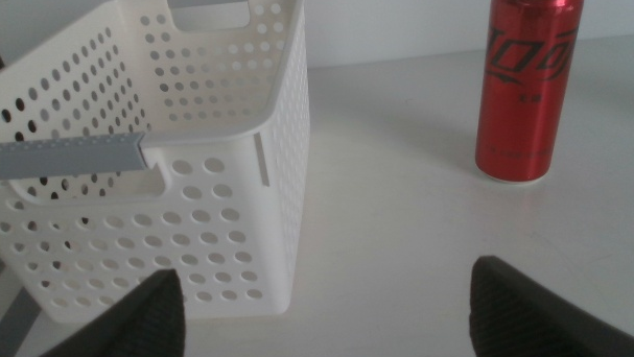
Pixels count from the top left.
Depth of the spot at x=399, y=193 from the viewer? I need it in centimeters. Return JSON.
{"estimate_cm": 36.9}

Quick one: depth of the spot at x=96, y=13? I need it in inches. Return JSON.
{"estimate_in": 15.2}

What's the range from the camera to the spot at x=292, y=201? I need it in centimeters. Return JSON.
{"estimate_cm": 30.4}

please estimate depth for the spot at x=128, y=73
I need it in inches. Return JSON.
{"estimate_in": 17.1}

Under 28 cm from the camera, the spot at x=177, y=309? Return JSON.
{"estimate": true}

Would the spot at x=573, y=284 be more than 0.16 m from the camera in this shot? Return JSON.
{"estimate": true}

